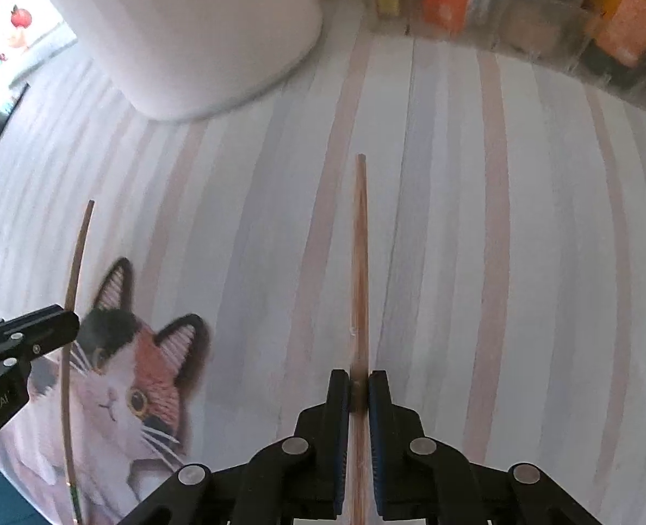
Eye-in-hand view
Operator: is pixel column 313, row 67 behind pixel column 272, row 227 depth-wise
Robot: Yes.
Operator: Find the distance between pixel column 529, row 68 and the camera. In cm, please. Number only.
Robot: 16.1
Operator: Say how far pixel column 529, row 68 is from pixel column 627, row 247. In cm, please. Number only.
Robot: 12.9
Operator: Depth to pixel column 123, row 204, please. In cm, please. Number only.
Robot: 17.9
